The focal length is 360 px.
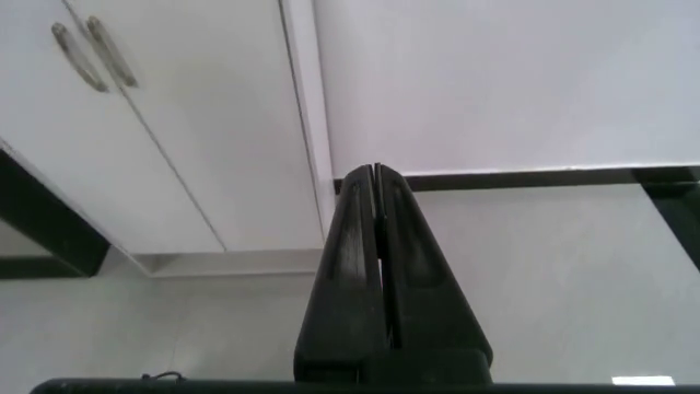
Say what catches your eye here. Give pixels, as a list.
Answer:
- glossy black baseboard strip (525, 176)
- plain white wall (503, 76)

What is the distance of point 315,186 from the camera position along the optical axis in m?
0.831
